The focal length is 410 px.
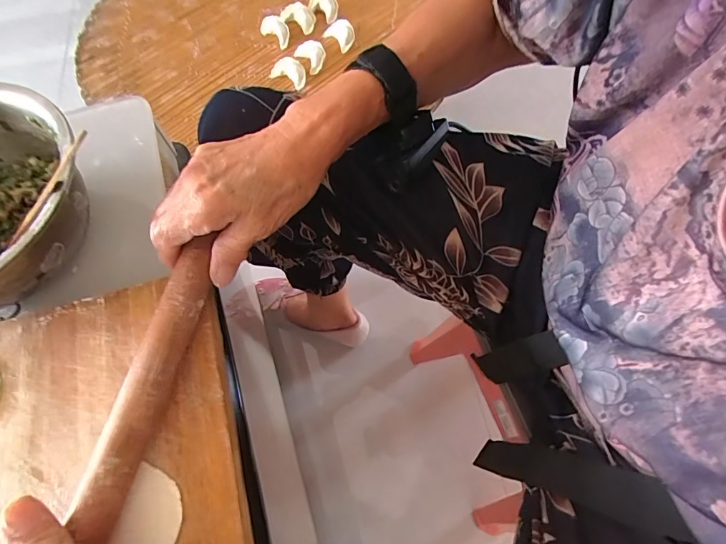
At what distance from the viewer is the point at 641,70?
0.213 metres

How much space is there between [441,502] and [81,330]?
0.589m

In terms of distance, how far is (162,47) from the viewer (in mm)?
709

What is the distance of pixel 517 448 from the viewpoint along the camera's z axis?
371 mm

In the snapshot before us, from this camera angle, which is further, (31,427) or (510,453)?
(510,453)

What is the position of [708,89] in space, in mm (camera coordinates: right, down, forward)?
(145, -76, 174)

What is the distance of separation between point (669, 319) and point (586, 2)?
0.626 feet

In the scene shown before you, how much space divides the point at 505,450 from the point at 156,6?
919 mm

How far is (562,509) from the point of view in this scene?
0.977 feet

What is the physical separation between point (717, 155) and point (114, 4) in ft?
3.161

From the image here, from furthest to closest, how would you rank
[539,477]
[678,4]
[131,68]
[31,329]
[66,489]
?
1. [131,68]
2. [539,477]
3. [31,329]
4. [66,489]
5. [678,4]

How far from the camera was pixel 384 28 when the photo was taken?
0.679 metres

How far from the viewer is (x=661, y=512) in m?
0.256

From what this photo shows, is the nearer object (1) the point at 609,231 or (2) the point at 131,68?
(1) the point at 609,231

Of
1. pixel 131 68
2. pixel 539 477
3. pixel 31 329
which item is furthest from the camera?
pixel 131 68

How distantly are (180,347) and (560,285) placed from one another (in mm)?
254

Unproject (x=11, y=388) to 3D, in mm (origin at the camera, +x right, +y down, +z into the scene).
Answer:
(-231, 77, 273)

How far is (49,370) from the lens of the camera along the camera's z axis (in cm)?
27.9

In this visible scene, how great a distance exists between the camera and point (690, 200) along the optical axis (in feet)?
0.601

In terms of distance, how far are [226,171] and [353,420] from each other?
1.828 ft

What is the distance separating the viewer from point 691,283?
0.638ft

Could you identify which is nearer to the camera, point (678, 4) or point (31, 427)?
point (678, 4)

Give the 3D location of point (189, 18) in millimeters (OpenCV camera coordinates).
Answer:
(-310, -453, 739)
